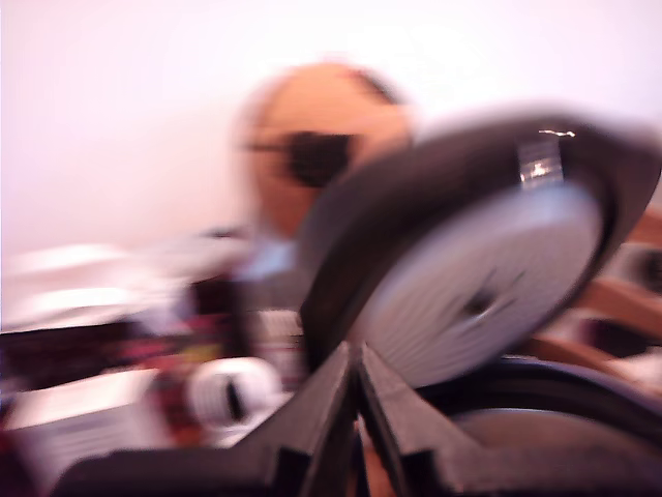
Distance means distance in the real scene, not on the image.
A straight line from pixel x=391, y=429 to pixel x=405, y=404 would be 0.4 in long.
The depth offset of pixel x=353, y=388 relative to pixel x=391, y=429 is 1.2 in.
Taking depth into account, pixel x=253, y=416 and pixel x=289, y=456 are 19.2 in apart.
Between pixel x=353, y=388 and pixel x=424, y=437, the distance is 1.4 in.
The camera sees pixel x=424, y=437 at a depth of 3.2 in.
The distance between the lens and pixel x=253, y=416 is 20.3 in.
Pixel x=405, y=404 is at a depth of 3.7 in.
